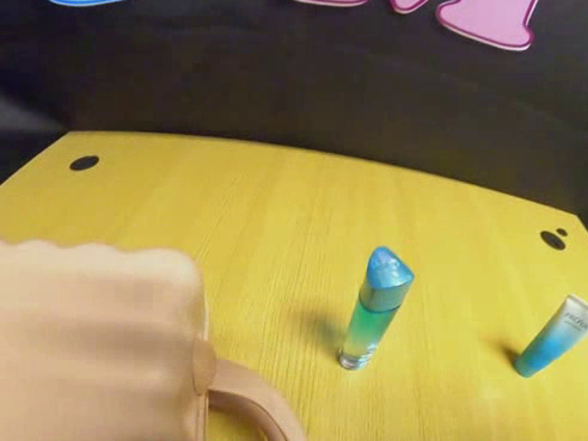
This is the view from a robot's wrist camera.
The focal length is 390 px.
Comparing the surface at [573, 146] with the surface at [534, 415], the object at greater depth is the surface at [573, 146].
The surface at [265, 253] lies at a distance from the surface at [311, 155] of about 286 millimetres.
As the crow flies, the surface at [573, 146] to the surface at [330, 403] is 616 millimetres.
